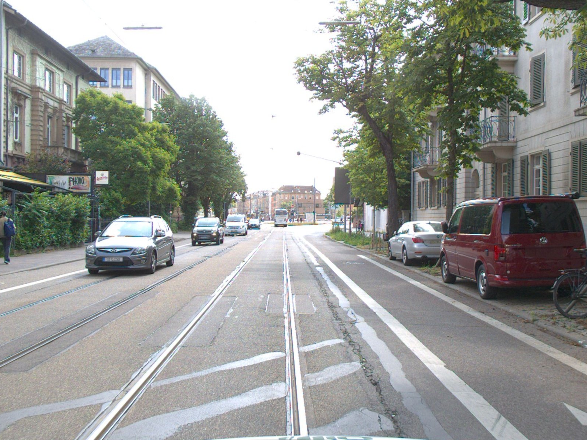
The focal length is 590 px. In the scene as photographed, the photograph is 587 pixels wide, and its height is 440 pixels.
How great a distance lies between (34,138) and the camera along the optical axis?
1560 inches

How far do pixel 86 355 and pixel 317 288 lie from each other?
7.26 meters

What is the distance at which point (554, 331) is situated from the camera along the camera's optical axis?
28.5 ft

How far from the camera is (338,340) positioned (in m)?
7.55

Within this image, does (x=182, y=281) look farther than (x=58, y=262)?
No

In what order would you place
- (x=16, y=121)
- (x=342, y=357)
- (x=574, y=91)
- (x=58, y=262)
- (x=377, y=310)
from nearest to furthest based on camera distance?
(x=342, y=357), (x=377, y=310), (x=574, y=91), (x=58, y=262), (x=16, y=121)

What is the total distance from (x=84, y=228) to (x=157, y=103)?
49.7 meters

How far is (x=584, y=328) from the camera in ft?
28.1

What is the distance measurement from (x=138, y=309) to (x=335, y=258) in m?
14.3

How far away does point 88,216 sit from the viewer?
102 ft

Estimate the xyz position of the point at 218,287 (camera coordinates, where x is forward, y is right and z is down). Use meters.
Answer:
(13.19, -1.66, 1.43)

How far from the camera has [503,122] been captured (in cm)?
2471

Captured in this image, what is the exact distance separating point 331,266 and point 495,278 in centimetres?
879

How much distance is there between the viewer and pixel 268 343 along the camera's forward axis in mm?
7187

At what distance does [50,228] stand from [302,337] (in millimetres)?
22838

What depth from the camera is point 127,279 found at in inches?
577

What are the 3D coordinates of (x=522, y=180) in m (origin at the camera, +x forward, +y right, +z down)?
(22.91, 8.88, -1.45)

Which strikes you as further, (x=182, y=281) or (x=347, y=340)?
(x=182, y=281)

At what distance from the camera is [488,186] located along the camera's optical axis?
27.0 m

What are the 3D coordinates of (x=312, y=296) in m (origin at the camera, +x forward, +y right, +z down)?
(11.71, 0.38, 1.45)

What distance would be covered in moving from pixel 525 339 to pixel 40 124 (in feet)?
126

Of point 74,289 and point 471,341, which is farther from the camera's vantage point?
point 74,289

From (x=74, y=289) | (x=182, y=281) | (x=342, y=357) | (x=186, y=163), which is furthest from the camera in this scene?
(x=186, y=163)
